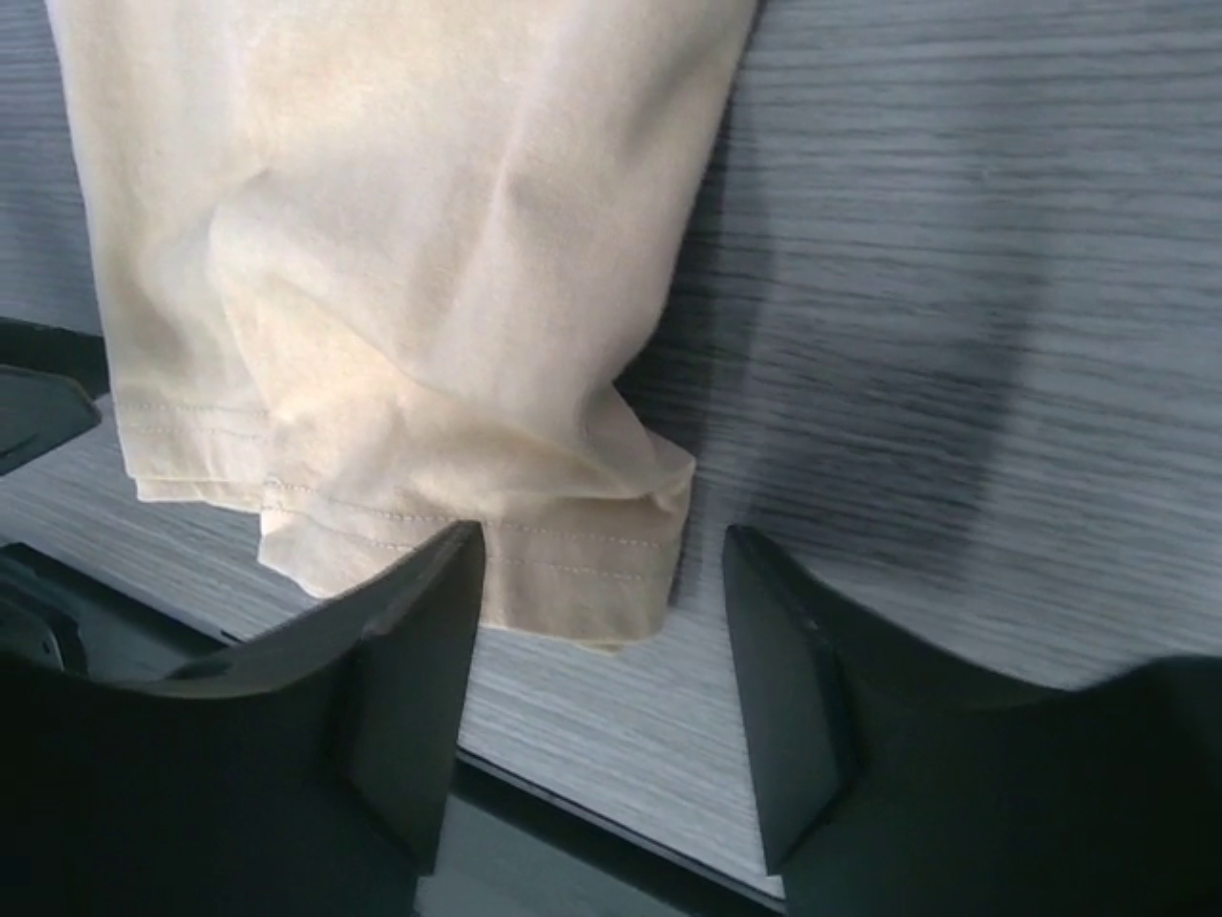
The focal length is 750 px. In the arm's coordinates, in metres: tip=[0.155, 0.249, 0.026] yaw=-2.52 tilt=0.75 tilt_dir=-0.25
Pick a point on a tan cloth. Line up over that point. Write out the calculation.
Tan cloth: at (388, 220)
Spot straight below the gripper: (600, 547)
Offset right in the image ≈ -0.047 m
Offset up in the image ≈ 0.062 m
Image right, in the arm's axes = (cos(yaw), sin(yaw)) = (cos(-2.52), sin(-2.52)) = (-0.813, -0.582)
Image up, in the arm's axes = (-sin(yaw), cos(yaw)) = (0.582, -0.813)
Move = offset right * image right + offset up * image up = -0.047 * (-0.813, -0.582) + 0.062 * (0.582, -0.813) = (0.074, -0.023) m
New position = tip + move = (0.155, 0.249) + (0.074, -0.023) = (0.229, 0.226) m
Distance to move = sqrt(0.074^2 + (-0.023)^2) = 0.077 m
Lined up to begin with (within 0.02 m)? 0.077 >= 0.02, so no
